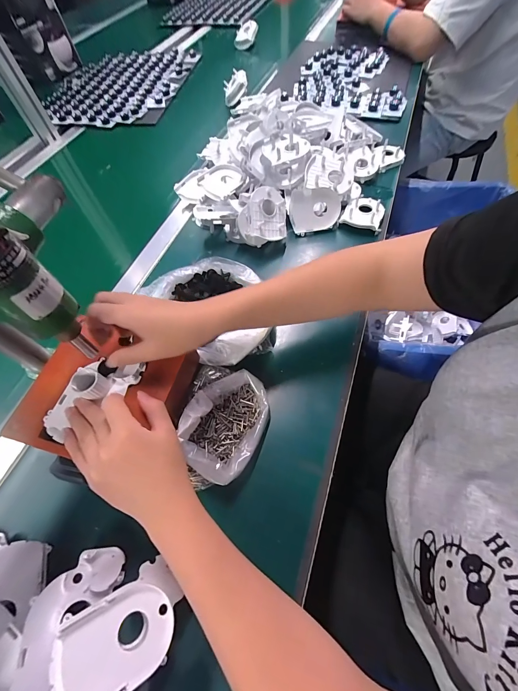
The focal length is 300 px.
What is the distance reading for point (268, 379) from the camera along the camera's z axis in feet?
1.242

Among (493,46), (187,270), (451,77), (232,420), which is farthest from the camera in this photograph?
(451,77)

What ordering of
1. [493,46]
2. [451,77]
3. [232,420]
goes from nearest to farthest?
[232,420] < [493,46] < [451,77]

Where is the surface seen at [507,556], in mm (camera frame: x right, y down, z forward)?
(157, 133, 187)

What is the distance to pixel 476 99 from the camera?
0.864 m

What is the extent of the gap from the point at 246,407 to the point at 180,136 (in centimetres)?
76.6

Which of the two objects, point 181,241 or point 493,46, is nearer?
point 181,241

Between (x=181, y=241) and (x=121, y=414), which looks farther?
(x=181, y=241)

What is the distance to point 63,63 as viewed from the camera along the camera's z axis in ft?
2.929

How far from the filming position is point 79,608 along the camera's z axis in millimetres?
240

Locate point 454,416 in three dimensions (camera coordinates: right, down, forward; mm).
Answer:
(165, 60, 250)

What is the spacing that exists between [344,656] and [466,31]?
1.191m

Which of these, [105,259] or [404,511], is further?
[105,259]

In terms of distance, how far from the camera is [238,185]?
21.46 inches

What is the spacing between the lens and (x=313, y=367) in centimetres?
38.4

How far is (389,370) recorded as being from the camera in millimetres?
549

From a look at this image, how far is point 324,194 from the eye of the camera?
49.0 centimetres

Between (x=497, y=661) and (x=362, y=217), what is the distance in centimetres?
51.3

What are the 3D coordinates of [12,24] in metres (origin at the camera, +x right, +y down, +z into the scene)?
(-0.638, -0.832, 0.767)

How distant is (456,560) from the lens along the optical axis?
206mm

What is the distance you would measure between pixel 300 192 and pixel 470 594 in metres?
0.503

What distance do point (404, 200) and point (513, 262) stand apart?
69.6cm

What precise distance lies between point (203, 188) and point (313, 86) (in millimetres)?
493
